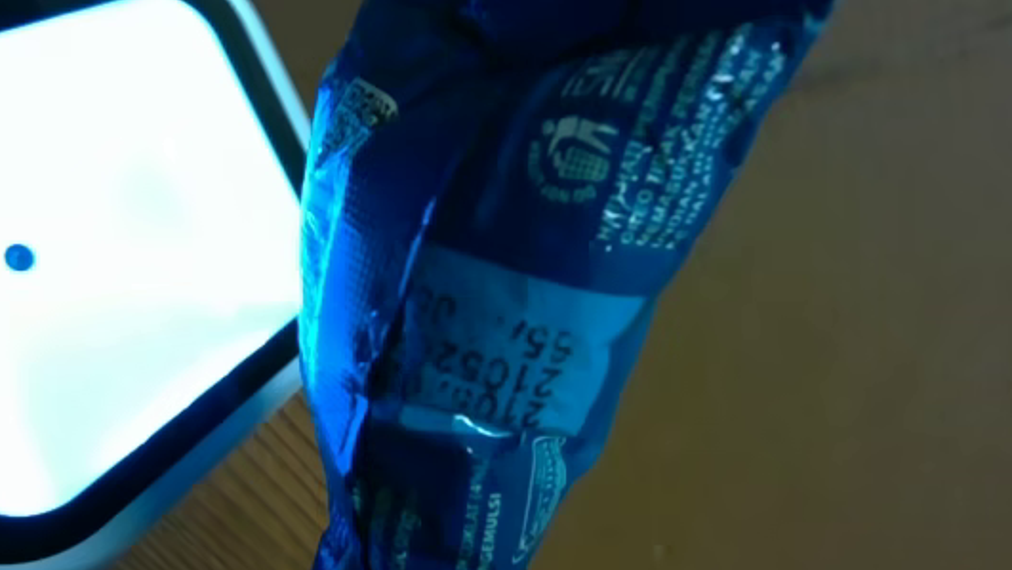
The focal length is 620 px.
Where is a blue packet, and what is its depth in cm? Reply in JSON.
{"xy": [536, 122], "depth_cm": 5.9}
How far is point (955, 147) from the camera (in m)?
0.15
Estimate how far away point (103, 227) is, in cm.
9.3
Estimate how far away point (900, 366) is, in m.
0.19
